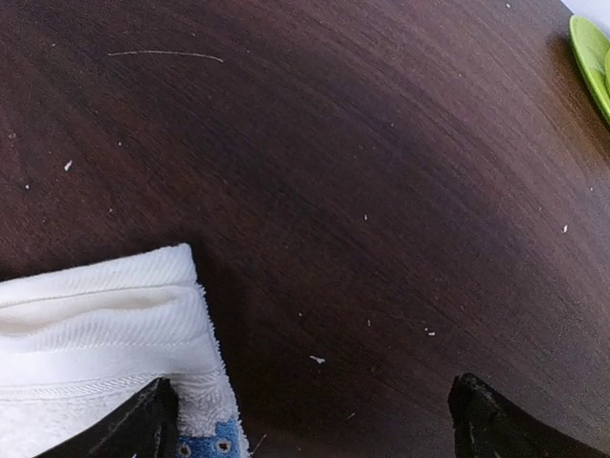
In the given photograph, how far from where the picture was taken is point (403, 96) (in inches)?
5.41

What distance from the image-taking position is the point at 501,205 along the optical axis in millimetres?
140

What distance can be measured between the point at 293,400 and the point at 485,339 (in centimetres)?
9.0

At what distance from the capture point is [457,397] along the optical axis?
0.285ft

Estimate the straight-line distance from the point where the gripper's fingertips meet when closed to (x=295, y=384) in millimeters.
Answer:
17

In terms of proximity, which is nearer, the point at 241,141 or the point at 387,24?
the point at 241,141

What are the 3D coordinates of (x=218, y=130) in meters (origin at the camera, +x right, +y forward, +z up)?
(-0.035, 0.116, 0.037)

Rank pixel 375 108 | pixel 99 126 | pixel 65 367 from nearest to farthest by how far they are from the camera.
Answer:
pixel 65 367 → pixel 99 126 → pixel 375 108

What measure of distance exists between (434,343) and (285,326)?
6.2 centimetres

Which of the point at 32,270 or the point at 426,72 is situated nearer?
the point at 32,270

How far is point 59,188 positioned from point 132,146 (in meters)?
0.035

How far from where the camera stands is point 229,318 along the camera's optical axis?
106mm

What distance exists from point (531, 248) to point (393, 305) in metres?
0.088

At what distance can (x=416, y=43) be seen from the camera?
0.481 ft

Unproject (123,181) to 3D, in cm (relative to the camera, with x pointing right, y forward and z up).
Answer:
(-6.9, 10.5, 1.7)

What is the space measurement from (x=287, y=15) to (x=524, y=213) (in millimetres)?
155

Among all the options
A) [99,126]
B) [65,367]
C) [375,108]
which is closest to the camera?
[65,367]

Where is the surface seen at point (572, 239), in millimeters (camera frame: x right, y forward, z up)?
(159, 151, -8)

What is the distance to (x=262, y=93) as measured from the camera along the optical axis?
12.2 centimetres

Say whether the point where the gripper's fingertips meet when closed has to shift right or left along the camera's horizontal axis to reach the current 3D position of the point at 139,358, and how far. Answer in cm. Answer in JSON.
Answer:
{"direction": "left", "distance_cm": 5.7}

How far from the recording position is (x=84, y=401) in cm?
8.2

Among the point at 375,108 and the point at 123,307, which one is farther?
the point at 375,108

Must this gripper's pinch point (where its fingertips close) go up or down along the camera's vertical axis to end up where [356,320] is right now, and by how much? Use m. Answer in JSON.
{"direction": "up", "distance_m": 0.020}

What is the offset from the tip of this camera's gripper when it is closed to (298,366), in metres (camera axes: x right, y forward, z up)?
(-0.006, 0.016, 0.005)

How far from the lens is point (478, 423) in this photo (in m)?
0.072

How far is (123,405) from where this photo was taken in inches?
2.71

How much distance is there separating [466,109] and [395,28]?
0.057 m
